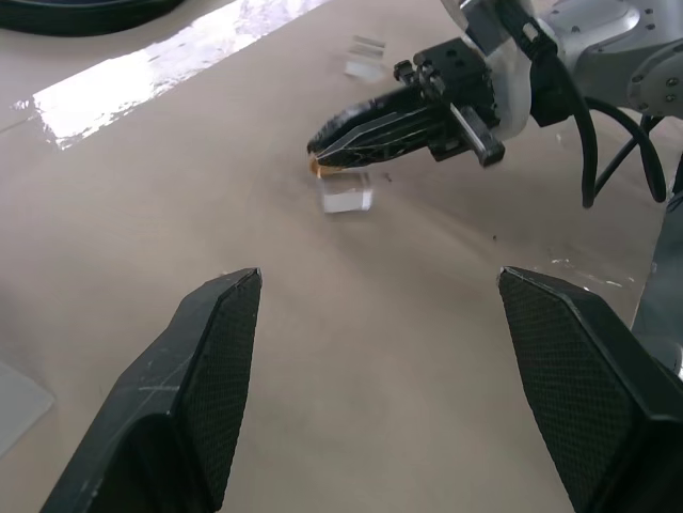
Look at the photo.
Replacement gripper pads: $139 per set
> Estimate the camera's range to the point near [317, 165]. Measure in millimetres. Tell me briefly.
About 251mm from the camera.
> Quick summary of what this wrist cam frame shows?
A robot arm's dark gripper reaches down to a small clear and white block on a plain tabletop, with the camera's own two black jaws in the foreground.
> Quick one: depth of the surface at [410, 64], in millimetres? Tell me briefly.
Around 243mm.
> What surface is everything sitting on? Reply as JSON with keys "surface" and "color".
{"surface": "flat tabletop", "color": "beige-grey"}
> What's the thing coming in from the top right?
It's a robot arm with a black gripper and black cables.
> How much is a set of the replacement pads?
$139 per set
